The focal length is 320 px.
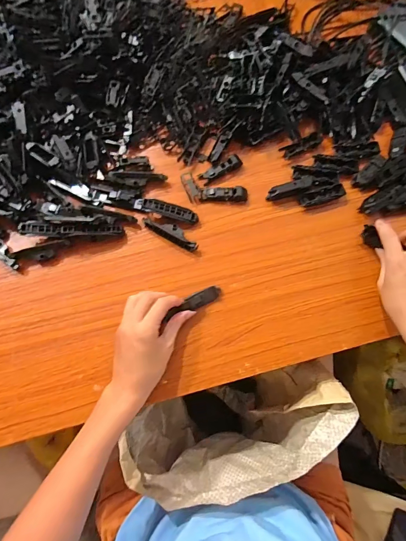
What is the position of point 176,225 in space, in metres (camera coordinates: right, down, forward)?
(-0.036, -0.061, 0.436)

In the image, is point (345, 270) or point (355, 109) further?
point (355, 109)

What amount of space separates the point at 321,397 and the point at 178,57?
51.7 cm

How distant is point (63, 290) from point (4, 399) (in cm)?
14.2

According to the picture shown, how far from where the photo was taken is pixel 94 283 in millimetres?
422

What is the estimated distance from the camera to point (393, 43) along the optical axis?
0.525 metres

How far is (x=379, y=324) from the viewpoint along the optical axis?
0.416 metres

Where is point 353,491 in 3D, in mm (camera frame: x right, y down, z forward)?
(306, 450, 655)

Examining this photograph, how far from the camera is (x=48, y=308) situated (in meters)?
0.412

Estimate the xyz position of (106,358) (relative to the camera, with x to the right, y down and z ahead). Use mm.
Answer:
(-119, 110, 400)

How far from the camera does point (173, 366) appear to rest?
0.393 m

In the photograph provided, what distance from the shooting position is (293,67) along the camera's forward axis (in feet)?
1.557

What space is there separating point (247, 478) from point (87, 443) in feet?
0.726

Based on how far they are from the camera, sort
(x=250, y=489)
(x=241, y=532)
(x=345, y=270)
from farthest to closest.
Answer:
(x=345, y=270) > (x=250, y=489) > (x=241, y=532)

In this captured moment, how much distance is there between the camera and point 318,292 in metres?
0.425

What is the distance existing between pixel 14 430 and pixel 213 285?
0.287m

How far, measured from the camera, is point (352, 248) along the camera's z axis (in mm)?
440

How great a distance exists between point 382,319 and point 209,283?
0.747ft

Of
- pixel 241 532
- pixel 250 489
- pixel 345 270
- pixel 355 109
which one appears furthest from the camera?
pixel 355 109

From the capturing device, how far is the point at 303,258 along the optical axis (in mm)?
436

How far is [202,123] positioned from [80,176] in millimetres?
194

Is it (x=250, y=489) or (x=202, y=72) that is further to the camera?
(x=202, y=72)
